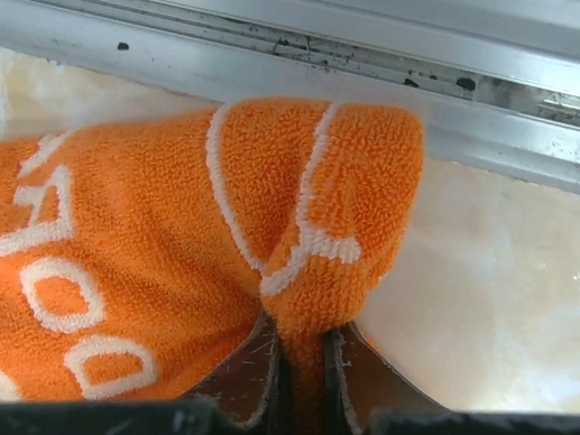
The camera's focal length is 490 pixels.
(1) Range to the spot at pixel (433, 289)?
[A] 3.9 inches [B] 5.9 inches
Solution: [B]
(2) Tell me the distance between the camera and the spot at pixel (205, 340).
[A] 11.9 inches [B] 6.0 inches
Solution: [B]
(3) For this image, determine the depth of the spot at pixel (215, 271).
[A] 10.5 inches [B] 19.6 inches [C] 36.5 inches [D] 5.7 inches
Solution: [D]
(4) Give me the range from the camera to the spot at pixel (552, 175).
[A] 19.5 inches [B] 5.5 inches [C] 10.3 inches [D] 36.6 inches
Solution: [B]
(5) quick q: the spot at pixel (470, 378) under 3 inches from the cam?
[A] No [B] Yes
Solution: [A]
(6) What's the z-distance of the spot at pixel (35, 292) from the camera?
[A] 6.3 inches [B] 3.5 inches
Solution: [A]
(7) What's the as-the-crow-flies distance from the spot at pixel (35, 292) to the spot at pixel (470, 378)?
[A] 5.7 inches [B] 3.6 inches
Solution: [A]
